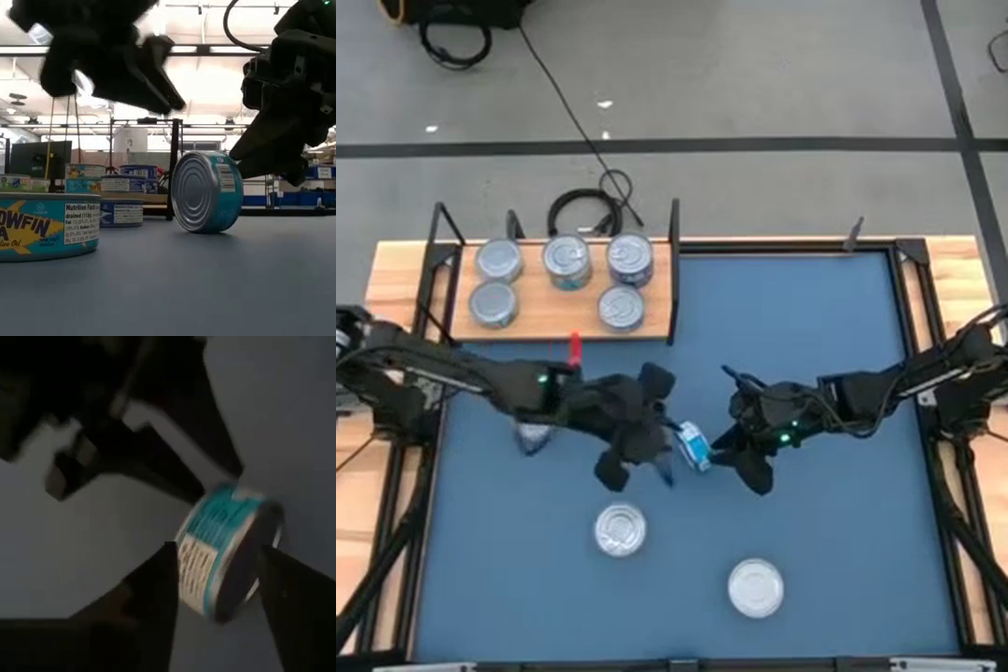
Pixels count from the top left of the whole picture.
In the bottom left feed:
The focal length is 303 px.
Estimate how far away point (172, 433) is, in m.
0.310
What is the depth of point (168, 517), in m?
0.276
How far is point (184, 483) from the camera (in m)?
0.191
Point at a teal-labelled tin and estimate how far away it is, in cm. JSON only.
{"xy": [228, 560], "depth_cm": 14.8}
